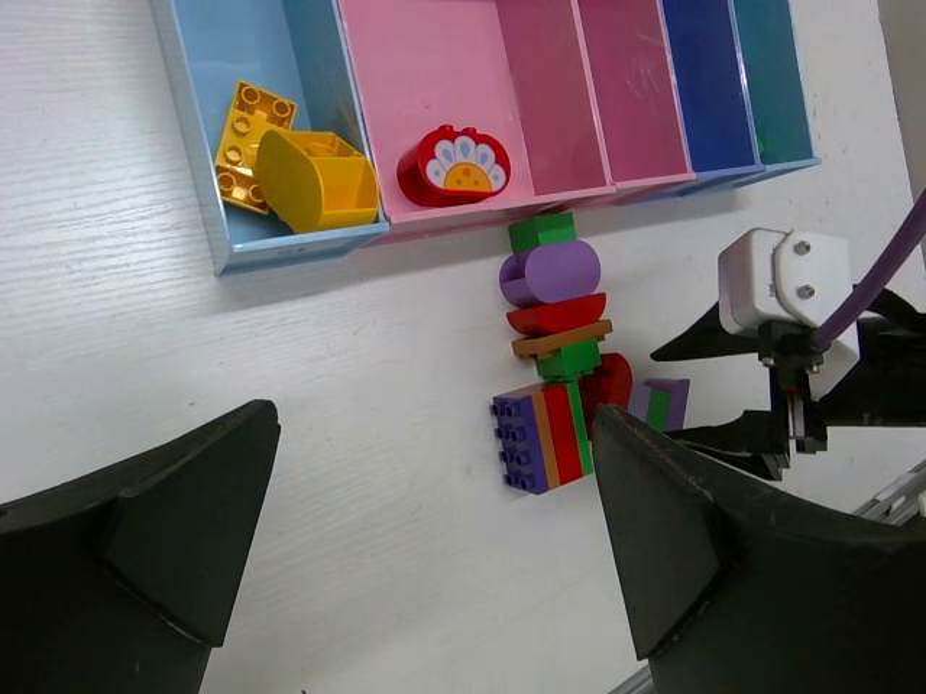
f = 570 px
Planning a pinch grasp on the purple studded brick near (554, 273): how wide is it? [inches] 1.4 inches.
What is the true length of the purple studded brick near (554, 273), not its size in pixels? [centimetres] 7.0 centimetres.
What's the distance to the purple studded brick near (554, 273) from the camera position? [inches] 14.6 inches.
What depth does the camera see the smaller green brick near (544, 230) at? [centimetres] 37.1 centimetres.
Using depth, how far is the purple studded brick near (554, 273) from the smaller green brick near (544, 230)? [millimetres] 29 millimetres.
